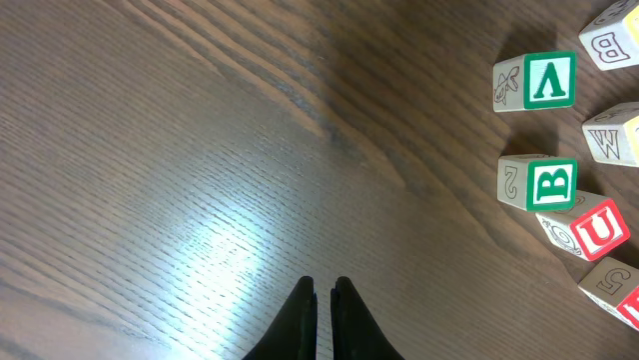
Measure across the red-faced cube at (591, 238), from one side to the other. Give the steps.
Physical size ≈ 3.4 cm
Edges: (574, 207), (601, 256)
Size in the image = sqrt((601 - 574)^2 + (256 - 207)^2) = 56 px
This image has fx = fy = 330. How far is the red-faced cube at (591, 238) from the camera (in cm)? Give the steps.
Depth = focal length * physical size / size in the image = 330 * 3.4 / 56 = 20.0 cm
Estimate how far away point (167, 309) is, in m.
0.22
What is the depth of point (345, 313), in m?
0.07
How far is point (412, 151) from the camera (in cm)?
21.2
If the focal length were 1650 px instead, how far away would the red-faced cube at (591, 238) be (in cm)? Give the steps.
Depth = focal length * physical size / size in the image = 1650 * 3.4 / 56 = 100.2 cm
